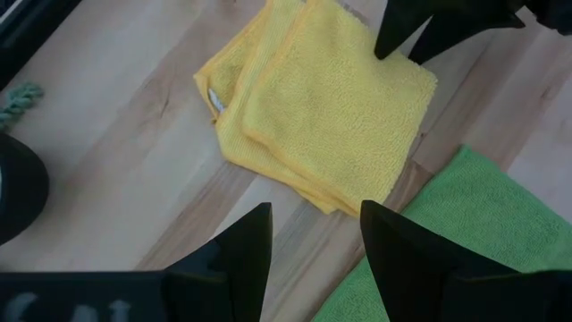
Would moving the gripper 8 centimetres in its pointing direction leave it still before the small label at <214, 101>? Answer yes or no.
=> Yes.
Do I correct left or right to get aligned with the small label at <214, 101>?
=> Left.
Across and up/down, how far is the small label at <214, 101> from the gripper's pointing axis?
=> Left by 7.6 centimetres / up by 2.0 centimetres.
